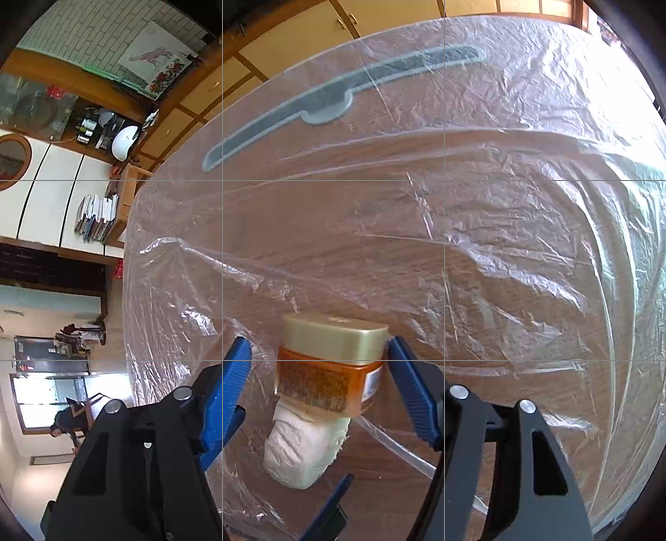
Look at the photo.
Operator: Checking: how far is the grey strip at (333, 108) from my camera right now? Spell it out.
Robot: Sixteen centimetres.
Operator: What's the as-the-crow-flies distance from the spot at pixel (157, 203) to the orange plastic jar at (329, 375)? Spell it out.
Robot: Thirty centimetres.
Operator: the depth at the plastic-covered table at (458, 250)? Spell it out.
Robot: Eleven centimetres.
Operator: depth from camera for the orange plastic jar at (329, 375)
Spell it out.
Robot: Nine centimetres.
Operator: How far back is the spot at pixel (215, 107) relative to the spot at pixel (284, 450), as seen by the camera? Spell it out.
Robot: One hundred nine centimetres.
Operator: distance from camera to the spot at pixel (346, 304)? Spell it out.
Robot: Fourteen centimetres.
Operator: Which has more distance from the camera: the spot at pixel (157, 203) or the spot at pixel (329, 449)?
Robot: The spot at pixel (157, 203).
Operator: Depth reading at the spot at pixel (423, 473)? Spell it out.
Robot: Eleven centimetres.
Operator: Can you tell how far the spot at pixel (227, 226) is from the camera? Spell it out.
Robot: Nineteen centimetres.
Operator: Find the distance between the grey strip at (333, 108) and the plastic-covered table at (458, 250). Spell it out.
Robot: Thirteen centimetres.
